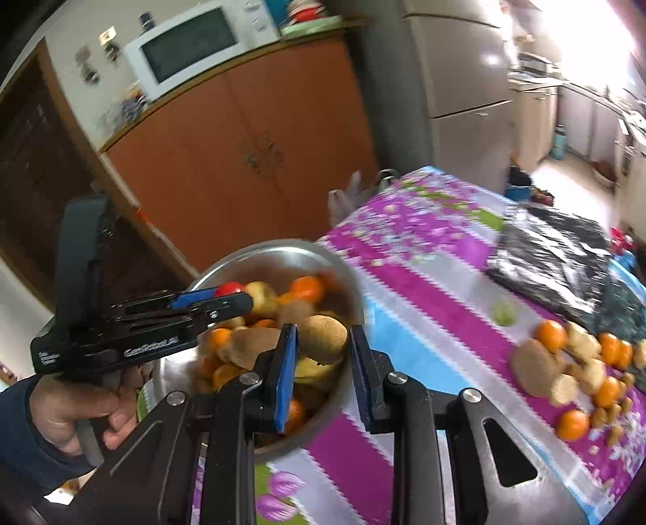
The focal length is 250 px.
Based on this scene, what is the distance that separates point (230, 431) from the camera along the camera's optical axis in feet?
0.174

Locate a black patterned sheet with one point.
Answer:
(552, 258)

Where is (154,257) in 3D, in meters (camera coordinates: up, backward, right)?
(0.062, -1.095, -0.891)

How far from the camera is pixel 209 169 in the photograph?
644 mm

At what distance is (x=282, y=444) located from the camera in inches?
6.58

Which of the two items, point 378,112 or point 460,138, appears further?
point 378,112

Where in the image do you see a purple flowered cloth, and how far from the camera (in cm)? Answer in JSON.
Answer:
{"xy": [423, 290], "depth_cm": 31.0}

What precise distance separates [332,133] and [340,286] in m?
0.684

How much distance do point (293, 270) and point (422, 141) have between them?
2.281ft

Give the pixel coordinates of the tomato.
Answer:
[229, 288]

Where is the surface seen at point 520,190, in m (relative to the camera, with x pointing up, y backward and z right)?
(0.420, -0.960, 1.054)

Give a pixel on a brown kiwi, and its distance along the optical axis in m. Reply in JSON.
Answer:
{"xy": [324, 338], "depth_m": 0.113}

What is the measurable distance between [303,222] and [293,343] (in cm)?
84.0

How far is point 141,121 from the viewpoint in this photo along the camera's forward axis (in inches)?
18.08

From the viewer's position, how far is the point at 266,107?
0.611 m

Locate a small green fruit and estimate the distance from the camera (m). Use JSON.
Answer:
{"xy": [503, 311], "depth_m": 0.249}

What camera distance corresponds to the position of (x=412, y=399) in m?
0.065

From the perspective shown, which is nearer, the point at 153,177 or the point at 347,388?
the point at 347,388

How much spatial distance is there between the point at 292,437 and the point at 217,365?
0.544 feet

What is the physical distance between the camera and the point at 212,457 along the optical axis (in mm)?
43

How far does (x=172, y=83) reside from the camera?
0.468 metres

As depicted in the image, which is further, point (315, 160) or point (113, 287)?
point (113, 287)
